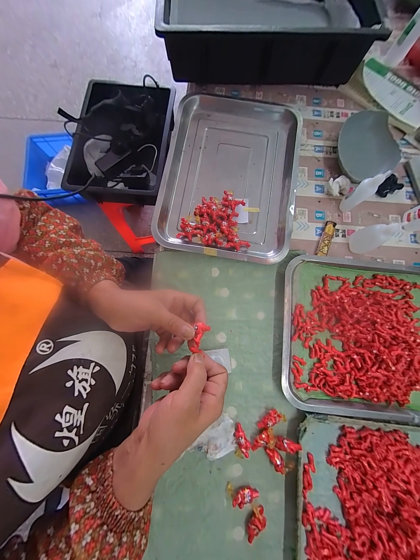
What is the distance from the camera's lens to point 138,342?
1.102 ft

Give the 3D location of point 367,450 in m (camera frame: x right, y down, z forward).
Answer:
(0.247, 0.267, 0.285)

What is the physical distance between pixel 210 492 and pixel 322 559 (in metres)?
0.176

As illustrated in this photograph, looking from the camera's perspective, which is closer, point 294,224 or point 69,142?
point 294,224

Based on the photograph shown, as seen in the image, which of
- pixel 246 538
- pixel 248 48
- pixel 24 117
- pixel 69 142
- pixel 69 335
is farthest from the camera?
pixel 24 117

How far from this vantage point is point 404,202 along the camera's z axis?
375mm

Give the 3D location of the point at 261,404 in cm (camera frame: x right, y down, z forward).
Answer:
(8.8, 21.2, 31.3)

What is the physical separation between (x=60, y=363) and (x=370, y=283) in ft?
1.634

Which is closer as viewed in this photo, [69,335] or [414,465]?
[69,335]

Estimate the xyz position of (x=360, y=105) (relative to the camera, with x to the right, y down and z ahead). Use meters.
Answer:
(0.336, -0.390, 0.408)

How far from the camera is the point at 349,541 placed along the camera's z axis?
0.269 m

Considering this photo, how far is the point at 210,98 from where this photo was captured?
1.280ft

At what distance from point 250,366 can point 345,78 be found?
2.143 feet

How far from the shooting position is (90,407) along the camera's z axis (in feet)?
0.737

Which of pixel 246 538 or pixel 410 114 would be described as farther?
pixel 410 114

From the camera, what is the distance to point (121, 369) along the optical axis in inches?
10.52

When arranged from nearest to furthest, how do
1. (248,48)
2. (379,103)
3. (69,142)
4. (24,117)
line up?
(248,48) → (379,103) → (69,142) → (24,117)

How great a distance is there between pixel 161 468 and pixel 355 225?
48.9cm

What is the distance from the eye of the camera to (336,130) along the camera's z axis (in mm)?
402

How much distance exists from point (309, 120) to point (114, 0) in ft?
8.249

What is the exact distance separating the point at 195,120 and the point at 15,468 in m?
0.581

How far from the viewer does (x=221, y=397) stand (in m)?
0.219

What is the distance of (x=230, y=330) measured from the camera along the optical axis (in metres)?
0.333
